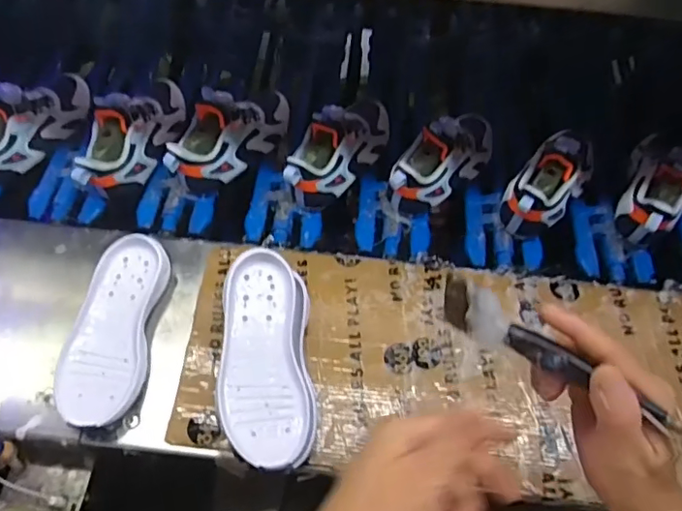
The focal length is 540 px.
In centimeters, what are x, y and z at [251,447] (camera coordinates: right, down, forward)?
(-8.0, 17.2, 48.1)

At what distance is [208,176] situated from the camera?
650 millimetres

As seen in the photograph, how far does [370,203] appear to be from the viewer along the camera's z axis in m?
0.69

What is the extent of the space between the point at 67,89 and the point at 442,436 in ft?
2.17

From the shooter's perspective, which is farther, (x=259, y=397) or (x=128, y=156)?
(x=128, y=156)

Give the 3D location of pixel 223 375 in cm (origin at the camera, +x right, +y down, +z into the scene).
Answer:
(-11.1, 11.3, 50.4)

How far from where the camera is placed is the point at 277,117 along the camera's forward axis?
715 mm

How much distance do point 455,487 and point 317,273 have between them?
0.974 ft

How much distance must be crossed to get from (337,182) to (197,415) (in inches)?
12.35

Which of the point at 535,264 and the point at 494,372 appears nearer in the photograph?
the point at 494,372

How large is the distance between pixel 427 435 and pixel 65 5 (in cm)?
92.1

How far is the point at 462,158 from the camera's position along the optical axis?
2.177ft

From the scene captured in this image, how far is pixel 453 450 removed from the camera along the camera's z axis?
1.038 ft

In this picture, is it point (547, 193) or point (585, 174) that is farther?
point (585, 174)

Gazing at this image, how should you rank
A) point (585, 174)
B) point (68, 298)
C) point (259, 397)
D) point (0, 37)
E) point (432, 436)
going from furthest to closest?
point (0, 37) → point (585, 174) → point (68, 298) → point (259, 397) → point (432, 436)

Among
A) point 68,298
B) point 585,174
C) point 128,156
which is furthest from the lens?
point 585,174

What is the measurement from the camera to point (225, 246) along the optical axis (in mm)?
613

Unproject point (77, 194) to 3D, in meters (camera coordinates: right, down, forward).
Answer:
(-0.334, -0.078, 0.674)

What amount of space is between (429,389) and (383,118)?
0.37 m

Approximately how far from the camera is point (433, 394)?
1.779ft

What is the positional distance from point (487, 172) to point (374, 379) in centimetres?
32.5

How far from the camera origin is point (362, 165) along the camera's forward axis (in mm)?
706

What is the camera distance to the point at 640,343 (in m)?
0.57
